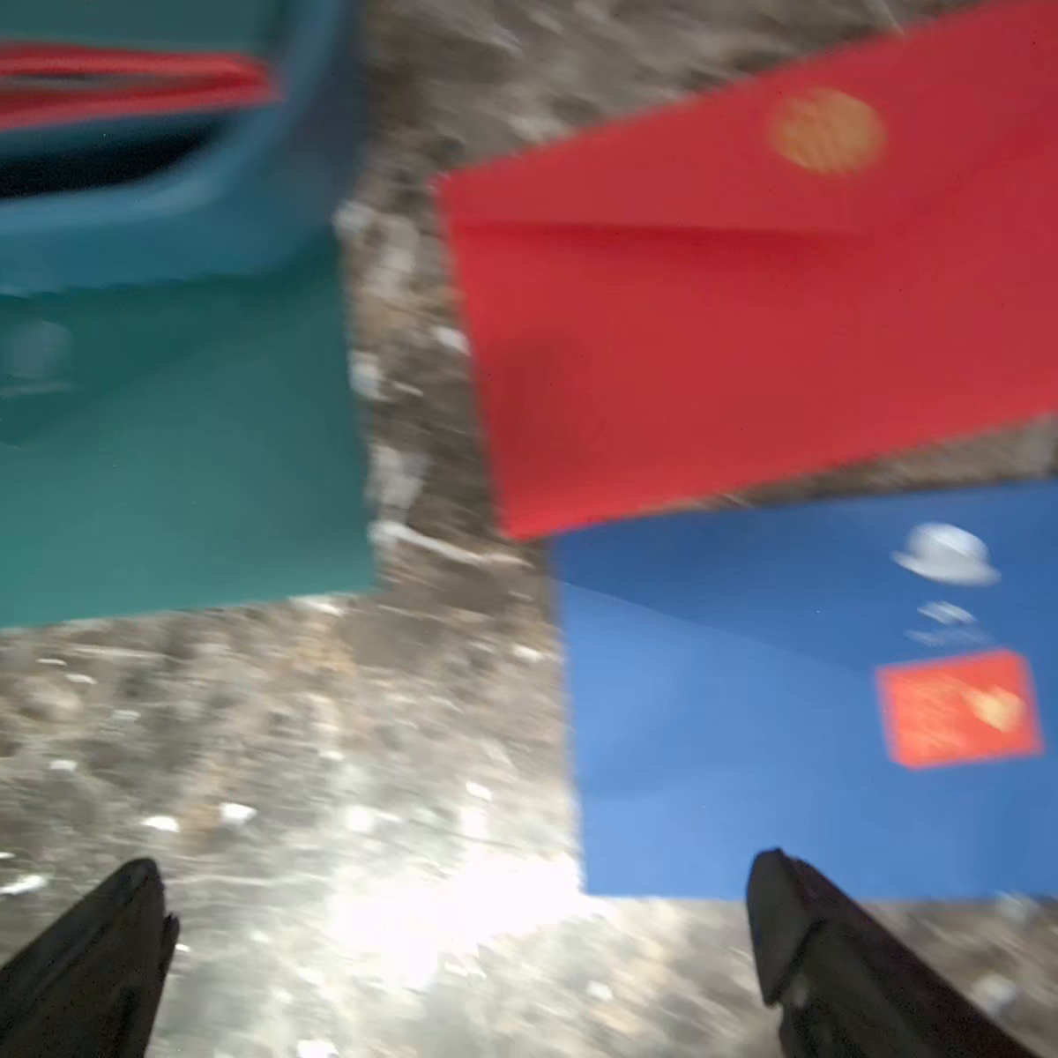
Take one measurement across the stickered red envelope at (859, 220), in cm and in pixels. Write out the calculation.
True size ≈ 11.1 cm
Edge pixels: (822, 57), (912, 446)
Size in pixels = √((912 − 822)² + (446 − 57)²) = 399 px
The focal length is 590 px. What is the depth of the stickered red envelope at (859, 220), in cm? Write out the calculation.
Depth = focal length × true size / size in pixels = 590 × 11.1 / 399 = 16.4 cm
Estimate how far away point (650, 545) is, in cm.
18.5
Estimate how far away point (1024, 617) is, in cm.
17.1
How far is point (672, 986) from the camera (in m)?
0.187
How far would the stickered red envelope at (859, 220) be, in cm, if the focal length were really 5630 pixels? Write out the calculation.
Depth = focal length × true size / size in pixels = 5630 × 11.1 / 399 = 156.6 cm
